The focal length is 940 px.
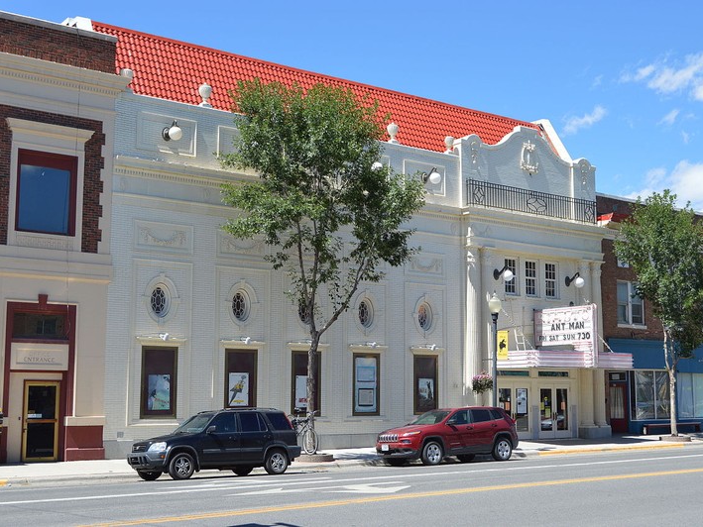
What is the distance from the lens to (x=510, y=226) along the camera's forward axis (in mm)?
34712

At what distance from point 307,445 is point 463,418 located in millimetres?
4384

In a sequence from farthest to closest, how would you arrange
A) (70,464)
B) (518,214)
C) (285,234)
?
(518,214) > (285,234) > (70,464)

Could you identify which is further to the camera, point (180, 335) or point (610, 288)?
point (610, 288)

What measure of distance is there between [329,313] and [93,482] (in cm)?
1134

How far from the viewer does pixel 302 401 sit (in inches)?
1149

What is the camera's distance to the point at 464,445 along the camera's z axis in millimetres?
25574

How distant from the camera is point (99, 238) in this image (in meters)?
25.4

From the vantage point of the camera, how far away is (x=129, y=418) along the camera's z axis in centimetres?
2550

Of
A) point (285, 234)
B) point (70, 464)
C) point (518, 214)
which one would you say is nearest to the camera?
point (70, 464)

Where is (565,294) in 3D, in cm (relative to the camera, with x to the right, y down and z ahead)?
(837, 122, 3656)

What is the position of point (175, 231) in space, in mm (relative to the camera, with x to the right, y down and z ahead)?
(-5051, -928, 27063)

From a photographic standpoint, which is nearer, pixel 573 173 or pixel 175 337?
pixel 175 337

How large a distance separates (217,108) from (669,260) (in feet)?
59.2

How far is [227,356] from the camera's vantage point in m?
27.7

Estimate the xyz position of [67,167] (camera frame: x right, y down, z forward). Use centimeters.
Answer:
(-764, -258, 2536)

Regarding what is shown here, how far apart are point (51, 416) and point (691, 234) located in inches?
937

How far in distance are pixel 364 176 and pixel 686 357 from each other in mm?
17409

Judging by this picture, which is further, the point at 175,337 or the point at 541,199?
the point at 541,199

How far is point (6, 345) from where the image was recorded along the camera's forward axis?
23.9 metres

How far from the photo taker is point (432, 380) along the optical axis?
32.6 m

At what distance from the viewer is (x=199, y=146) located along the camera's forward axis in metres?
27.9

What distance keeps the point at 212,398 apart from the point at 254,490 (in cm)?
1051
